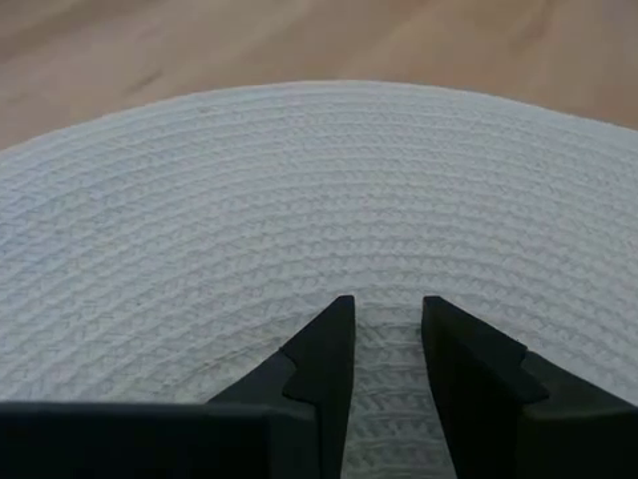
distance from the surface at (x=612, y=149) to the surface at (x=142, y=374) - 5 in.
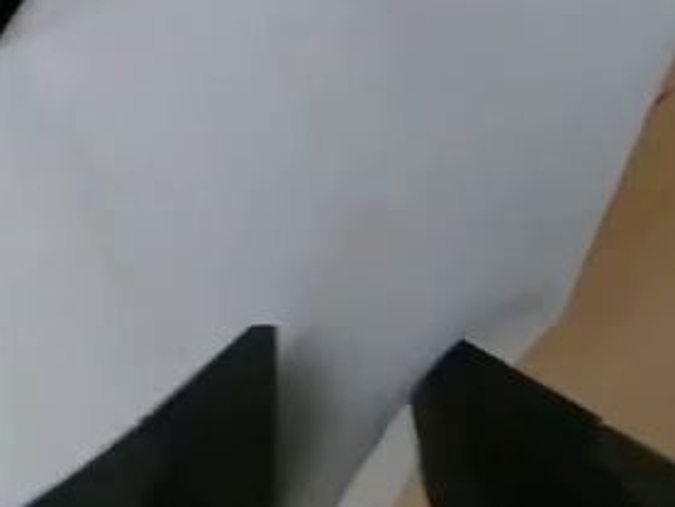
distance from the surface at (x=135, y=481) to the surface at (x=313, y=140) - 3 in.
